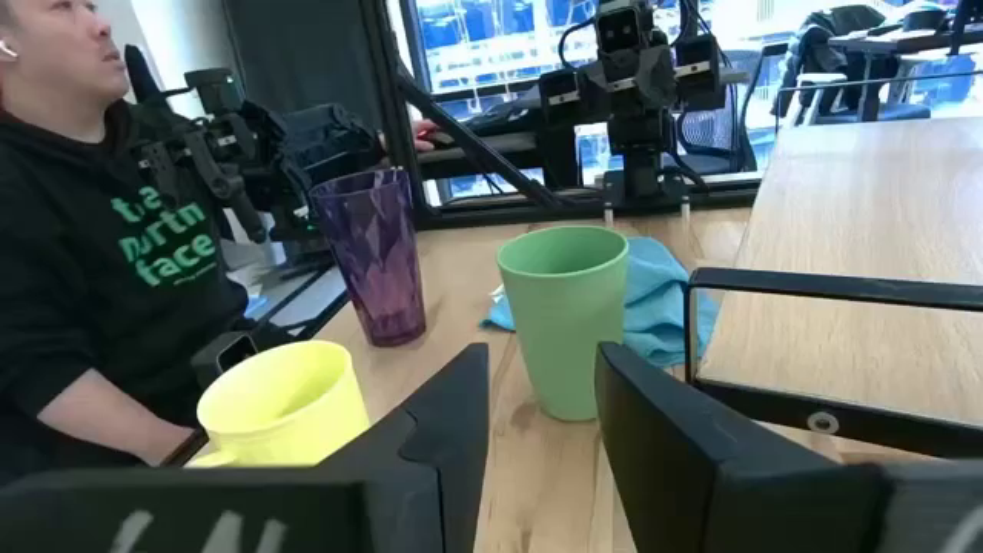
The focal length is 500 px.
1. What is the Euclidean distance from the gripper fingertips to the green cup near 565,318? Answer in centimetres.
20.1 cm
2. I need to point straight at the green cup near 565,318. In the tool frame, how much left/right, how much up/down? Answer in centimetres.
right 2.9 cm, down 7.6 cm
